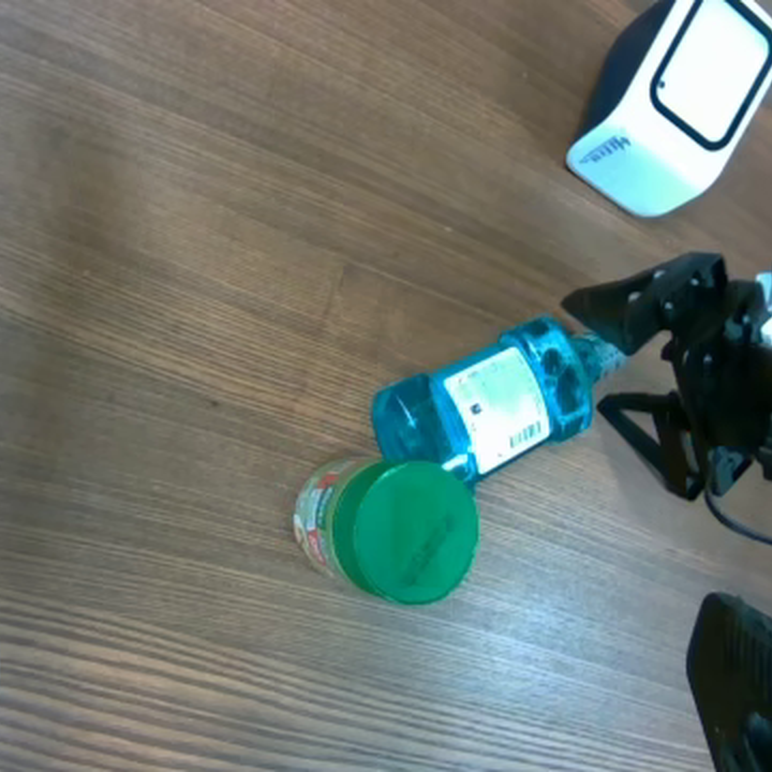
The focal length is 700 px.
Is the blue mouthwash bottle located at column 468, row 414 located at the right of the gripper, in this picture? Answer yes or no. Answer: Yes
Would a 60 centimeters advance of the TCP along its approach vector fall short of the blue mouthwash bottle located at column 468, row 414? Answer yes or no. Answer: No
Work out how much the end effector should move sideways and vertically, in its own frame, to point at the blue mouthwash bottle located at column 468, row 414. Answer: Right 6.9 centimeters; down 11.3 centimeters
